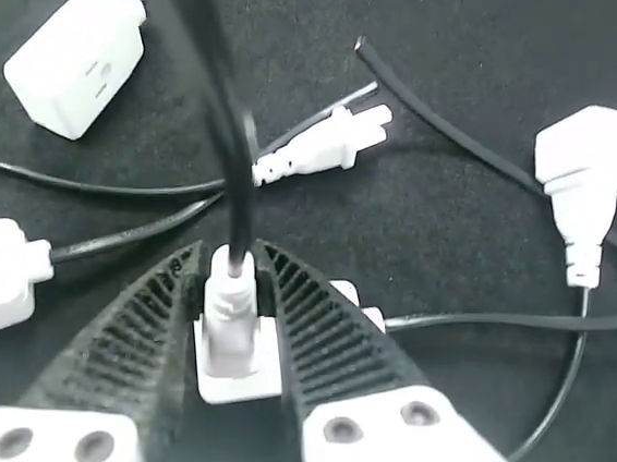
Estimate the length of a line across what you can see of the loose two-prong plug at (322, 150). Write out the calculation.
Real size: about 4.3 cm
Edges: (283, 177), (386, 107)
Size in the image = sqrt((386 - 283)^2 + (177 - 107)^2) = 125 px
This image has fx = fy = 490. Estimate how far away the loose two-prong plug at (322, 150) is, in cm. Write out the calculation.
Distance = focal length * real size / size in the image = 490 * 4.3 / 125 = 16.9 cm
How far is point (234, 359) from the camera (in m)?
0.12
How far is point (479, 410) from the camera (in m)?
0.15
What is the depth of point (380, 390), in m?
0.08
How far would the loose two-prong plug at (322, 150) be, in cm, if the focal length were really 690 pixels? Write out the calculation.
Distance = focal length * real size / size in the image = 690 * 4.3 / 125 = 23.7 cm
